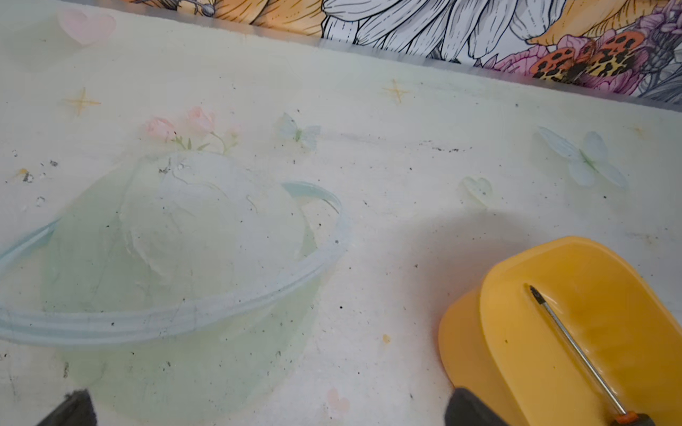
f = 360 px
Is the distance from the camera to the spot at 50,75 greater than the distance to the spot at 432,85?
no
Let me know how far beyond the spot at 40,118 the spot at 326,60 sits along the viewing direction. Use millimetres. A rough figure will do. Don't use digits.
one hundred sixty-six millimetres
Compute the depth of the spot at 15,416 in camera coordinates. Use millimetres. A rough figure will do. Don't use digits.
one hundred seventy millimetres
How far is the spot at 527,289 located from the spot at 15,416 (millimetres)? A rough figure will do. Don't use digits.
three hundred eighty-nine millimetres
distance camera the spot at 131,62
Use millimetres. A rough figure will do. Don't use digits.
three hundred fifteen millimetres
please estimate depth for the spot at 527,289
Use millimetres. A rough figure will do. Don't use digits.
three hundred fifty-two millimetres
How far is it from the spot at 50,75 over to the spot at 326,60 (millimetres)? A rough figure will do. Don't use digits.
two hundred eighty-three millimetres
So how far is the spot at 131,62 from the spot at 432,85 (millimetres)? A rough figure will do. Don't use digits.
three hundred forty-eight millimetres
